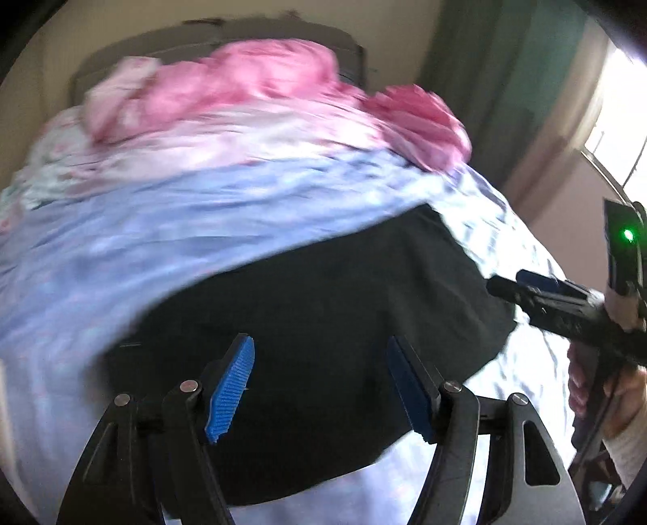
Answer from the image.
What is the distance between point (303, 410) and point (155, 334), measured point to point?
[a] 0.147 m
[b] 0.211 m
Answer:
a
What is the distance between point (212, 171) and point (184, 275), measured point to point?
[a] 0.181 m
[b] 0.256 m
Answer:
a
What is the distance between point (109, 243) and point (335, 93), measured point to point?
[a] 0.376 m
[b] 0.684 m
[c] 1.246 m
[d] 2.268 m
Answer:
b
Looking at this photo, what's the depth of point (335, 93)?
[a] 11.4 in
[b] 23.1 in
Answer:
b
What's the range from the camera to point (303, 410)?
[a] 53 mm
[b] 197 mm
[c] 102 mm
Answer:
b
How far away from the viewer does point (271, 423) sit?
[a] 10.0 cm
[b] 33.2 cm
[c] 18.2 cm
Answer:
c
